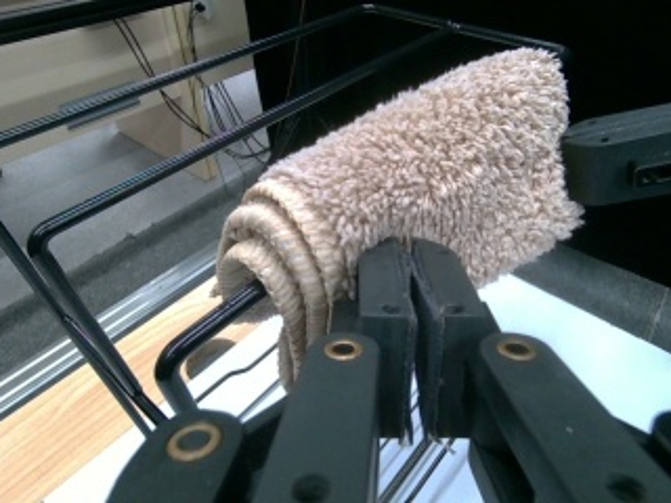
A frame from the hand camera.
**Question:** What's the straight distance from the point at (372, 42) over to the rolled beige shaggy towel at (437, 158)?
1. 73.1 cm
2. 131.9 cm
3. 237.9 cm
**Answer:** 2

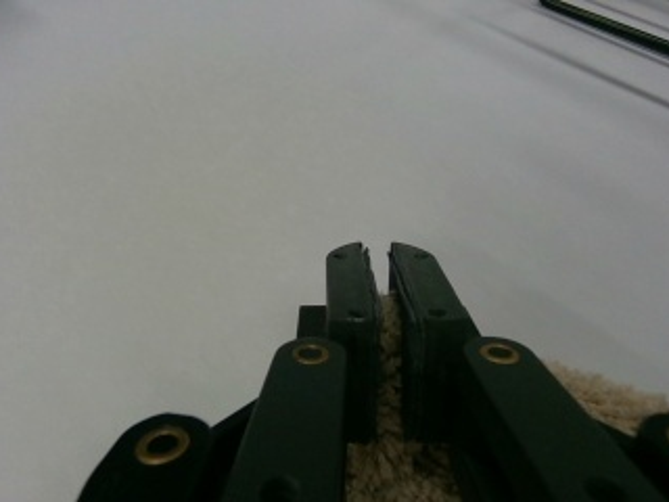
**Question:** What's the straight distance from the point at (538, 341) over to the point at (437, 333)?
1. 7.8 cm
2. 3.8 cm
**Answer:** 1

